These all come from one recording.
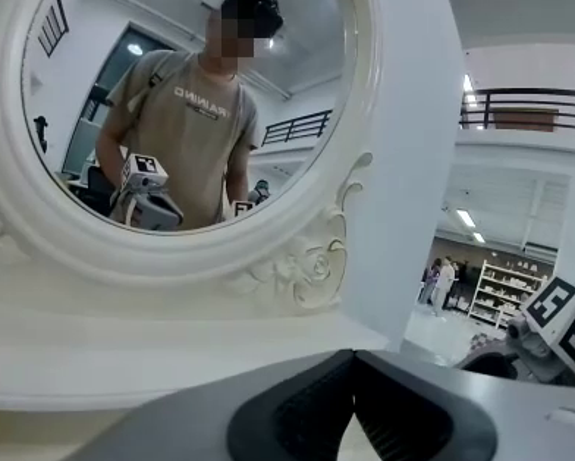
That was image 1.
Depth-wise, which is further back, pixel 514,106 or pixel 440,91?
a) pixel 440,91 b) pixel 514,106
b
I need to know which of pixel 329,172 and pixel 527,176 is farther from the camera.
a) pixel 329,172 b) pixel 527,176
b
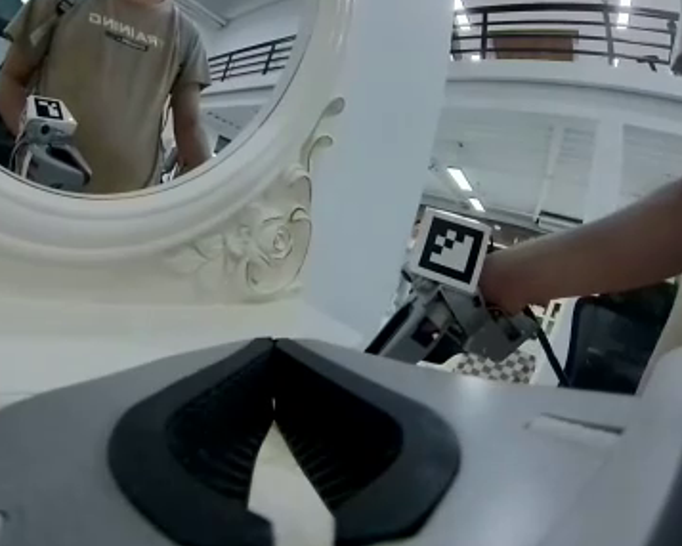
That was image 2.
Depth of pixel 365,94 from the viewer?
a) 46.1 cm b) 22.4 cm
a
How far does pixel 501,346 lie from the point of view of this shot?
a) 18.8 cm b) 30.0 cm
b
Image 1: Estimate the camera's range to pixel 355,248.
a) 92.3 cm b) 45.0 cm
b
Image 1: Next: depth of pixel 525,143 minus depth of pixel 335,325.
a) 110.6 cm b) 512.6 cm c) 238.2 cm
a
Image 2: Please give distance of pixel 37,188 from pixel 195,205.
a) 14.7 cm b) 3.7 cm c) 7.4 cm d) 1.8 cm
a
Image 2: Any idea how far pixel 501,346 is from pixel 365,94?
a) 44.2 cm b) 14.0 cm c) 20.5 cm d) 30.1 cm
a
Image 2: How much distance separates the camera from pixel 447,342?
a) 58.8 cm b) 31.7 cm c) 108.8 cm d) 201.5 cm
b
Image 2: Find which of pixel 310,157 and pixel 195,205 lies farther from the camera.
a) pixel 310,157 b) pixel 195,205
a
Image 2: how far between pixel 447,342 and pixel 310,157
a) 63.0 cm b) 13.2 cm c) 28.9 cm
c
